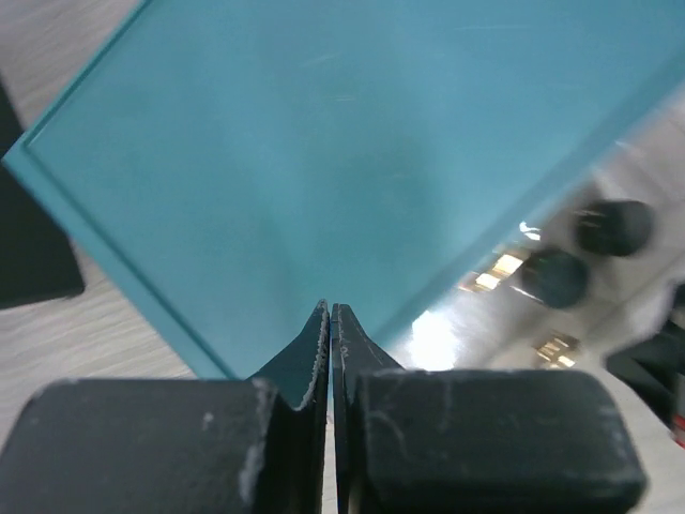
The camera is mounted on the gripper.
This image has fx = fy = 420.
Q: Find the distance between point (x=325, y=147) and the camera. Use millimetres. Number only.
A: 222
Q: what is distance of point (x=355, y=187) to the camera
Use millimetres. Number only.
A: 220
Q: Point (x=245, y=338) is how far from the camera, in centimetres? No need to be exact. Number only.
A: 23
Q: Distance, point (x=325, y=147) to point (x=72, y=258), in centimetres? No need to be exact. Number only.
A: 33
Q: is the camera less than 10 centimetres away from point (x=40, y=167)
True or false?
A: False
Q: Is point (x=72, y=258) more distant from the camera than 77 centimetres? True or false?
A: False
